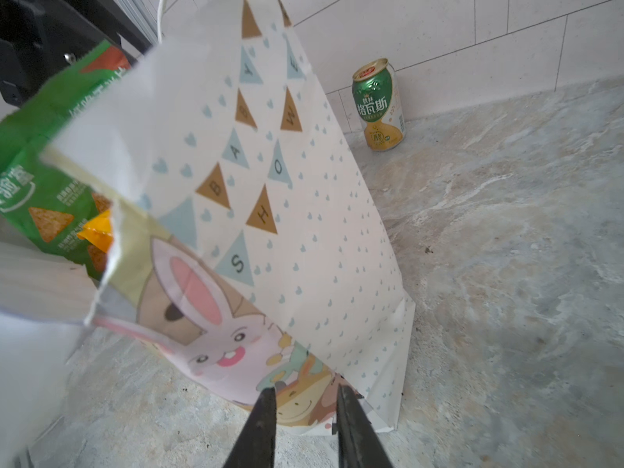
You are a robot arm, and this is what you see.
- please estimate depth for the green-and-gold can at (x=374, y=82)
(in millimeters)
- 378 millimeters.
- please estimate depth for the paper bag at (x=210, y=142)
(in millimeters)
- 84 millimeters.
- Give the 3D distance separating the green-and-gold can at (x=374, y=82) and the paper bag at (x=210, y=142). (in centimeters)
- 37.6 centimeters.
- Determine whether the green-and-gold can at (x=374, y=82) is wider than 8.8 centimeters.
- No.
